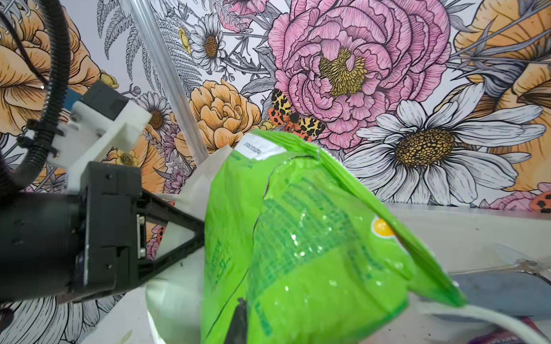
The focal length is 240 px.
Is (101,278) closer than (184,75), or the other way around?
(101,278)

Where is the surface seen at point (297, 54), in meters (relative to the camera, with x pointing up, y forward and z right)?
(0.244, 0.552, 0.045)

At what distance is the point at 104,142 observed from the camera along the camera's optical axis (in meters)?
0.16

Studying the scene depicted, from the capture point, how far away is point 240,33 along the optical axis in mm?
580

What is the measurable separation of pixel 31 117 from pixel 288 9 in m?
0.55

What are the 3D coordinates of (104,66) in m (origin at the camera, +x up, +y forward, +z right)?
(0.238, 0.562, -0.416)

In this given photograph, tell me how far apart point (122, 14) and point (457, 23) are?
721 millimetres

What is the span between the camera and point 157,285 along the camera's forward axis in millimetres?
168

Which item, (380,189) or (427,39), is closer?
(427,39)

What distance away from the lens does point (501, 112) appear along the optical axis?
46.1 centimetres

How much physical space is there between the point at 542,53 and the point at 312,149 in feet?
1.64

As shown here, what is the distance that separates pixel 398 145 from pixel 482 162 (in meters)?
0.15

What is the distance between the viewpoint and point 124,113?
18.3 cm

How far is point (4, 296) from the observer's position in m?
0.10

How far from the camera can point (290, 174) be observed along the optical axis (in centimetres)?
11.4

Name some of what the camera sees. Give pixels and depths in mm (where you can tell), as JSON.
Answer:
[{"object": "large green snack packet", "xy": [310, 250]}, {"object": "grey-blue oblong case", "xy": [508, 293], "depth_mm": 358}]

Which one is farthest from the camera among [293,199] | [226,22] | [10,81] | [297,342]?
[226,22]

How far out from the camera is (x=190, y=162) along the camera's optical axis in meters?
0.80
